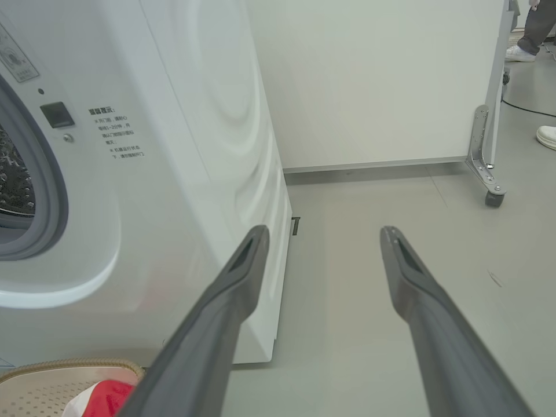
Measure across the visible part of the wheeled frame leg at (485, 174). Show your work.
Actual size ≈ 24.8 cm
Edge pixels: (473, 118), (492, 206)
Size in the image = √((492 - 473)² + (206 - 118)²) = 90 px
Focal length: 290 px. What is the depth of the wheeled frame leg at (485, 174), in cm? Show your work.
Depth = focal length · actual size / size in the image = 290 · 24.8 / 90 = 79.9 cm
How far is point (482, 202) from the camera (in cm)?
79.2
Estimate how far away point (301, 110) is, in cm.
79.1
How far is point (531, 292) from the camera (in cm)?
54.9
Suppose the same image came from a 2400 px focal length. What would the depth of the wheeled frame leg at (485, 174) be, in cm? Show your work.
Depth = focal length · actual size / size in the image = 2400 · 24.8 / 90 = 661.3 cm
